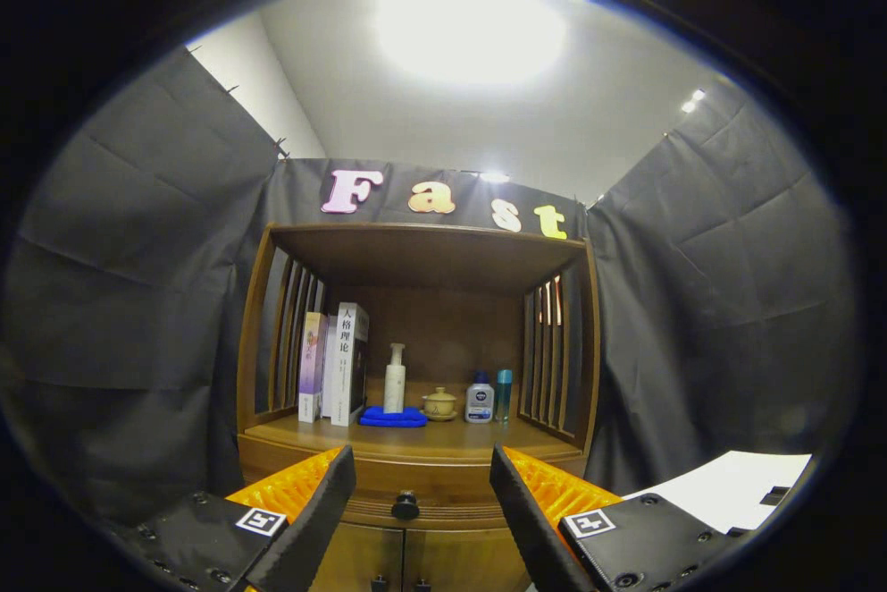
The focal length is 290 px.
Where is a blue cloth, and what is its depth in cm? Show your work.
Pixel: (411, 418)
Edge pixels: (362, 415), (426, 418)
Span in the image = √((426 − 362)² + (418 − 415)²) = 64 px
Actual span ≈ 13.0 cm
Distance from the camera = focal length × actual span ÷ span in the image = 290 × 13.0 ÷ 64 = 58.9 cm
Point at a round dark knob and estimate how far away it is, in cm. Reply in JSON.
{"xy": [407, 511], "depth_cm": 31.2}
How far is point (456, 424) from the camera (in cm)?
61.5
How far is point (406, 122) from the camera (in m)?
1.813
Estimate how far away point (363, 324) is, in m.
0.629
